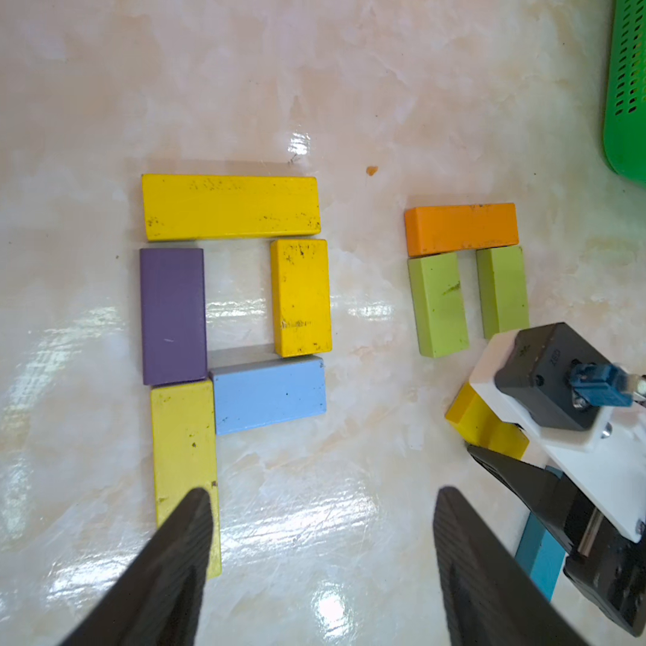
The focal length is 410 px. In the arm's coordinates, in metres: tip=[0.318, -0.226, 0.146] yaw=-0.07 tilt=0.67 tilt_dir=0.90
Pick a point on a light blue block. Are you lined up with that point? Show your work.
Light blue block: pixel (275, 391)
Going straight down, the gripper lands at: (230, 402)
Error right in the image ≈ 0.023 m
Error up in the image ≈ 0.004 m
Image right, in the arm's axes = (cos(yaw), sin(yaw)) = (cos(-0.07), sin(-0.07)) = (0.998, -0.070)
Image up, in the arm's axes = (-sin(yaw), cos(yaw)) = (0.070, 0.998)
Move = error right * image right + error up * image up = 0.023 * (0.998, -0.070) + 0.004 * (0.070, 0.998) = (0.023, 0.002) m
New position = tip + move = (0.318, -0.226) + (0.023, 0.002) = (0.341, -0.224) m
Length of the move = sqrt(0.023^2 + 0.002^2) = 0.023 m
Lined up (within 0.02 m)? 0.023 >= 0.02, so no
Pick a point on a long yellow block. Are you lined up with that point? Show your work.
Long yellow block: pixel (195, 207)
Going straight down, the gripper lands at: (230, 402)
Error right in the image ≈ -0.019 m
Error up in the image ≈ 0.090 m
Image right, in the arm's axes = (cos(yaw), sin(yaw)) = (cos(-0.07), sin(-0.07)) = (0.998, -0.070)
Image up, in the arm's axes = (-sin(yaw), cos(yaw)) = (0.070, 0.998)
Move = error right * image right + error up * image up = -0.019 * (0.998, -0.070) + 0.090 * (0.070, 0.998) = (-0.013, 0.091) m
New position = tip + move = (0.318, -0.226) + (-0.013, 0.091) = (0.305, -0.135) m
Length of the move = sqrt((-0.013)^2 + 0.091^2) = 0.092 m
Lined up (within 0.02 m)? 0.092 >= 0.02, so no
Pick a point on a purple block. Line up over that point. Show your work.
Purple block: pixel (171, 267)
Going straight down, the gripper lands at: (230, 402)
Error right in the image ≈ -0.029 m
Error up in the image ≈ 0.062 m
Image right, in the arm's axes = (cos(yaw), sin(yaw)) = (cos(-0.07), sin(-0.07)) = (0.998, -0.070)
Image up, in the arm's axes = (-sin(yaw), cos(yaw)) = (0.070, 0.998)
Move = error right * image right + error up * image up = -0.029 * (0.998, -0.070) + 0.062 * (0.070, 0.998) = (-0.025, 0.064) m
New position = tip + move = (0.318, -0.226) + (-0.025, 0.064) = (0.293, -0.162) m
Length of the move = sqrt((-0.025)^2 + 0.064^2) = 0.069 m
Lined up before the move (within 0.02 m)? 0.069 >= 0.02, so no
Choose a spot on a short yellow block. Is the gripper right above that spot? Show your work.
Short yellow block: pixel (299, 258)
Going straight down, the gripper lands at: (230, 402)
Error right in the image ≈ 0.035 m
Error up in the image ≈ 0.070 m
Image right, in the arm's axes = (cos(yaw), sin(yaw)) = (cos(-0.07), sin(-0.07)) = (0.998, -0.070)
Image up, in the arm's axes = (-sin(yaw), cos(yaw)) = (0.070, 0.998)
Move = error right * image right + error up * image up = 0.035 * (0.998, -0.070) + 0.070 * (0.070, 0.998) = (0.040, 0.067) m
New position = tip + move = (0.318, -0.226) + (0.040, 0.067) = (0.358, -0.159) m
Length of the move = sqrt(0.040^2 + 0.067^2) = 0.078 m
Lined up (within 0.02 m)? 0.078 >= 0.02, so no
